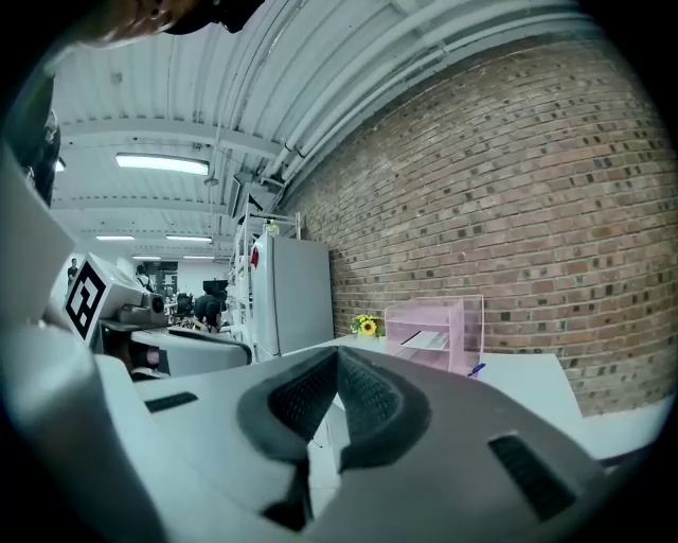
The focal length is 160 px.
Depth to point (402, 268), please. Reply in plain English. It's roughly 0.914m from the lens.
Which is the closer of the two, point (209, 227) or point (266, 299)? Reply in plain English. Going with point (266, 299).
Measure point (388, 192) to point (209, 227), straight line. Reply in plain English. Close to 4.523m.
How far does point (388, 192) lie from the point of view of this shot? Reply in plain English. It's about 0.974m away.
